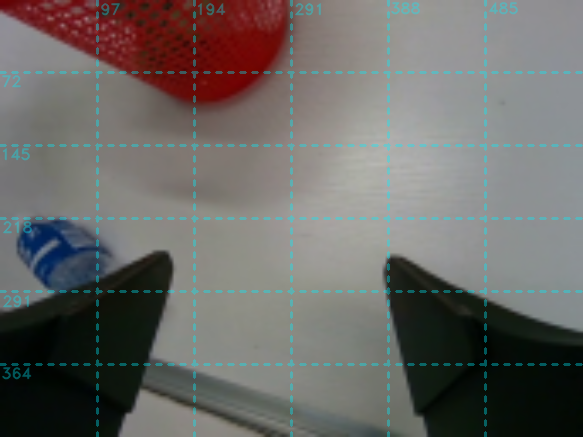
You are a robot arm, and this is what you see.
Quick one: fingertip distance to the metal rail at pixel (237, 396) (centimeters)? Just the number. 25.5
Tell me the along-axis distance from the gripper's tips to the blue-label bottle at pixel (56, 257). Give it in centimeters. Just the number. 11.6
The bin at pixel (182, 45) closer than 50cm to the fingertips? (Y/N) Y
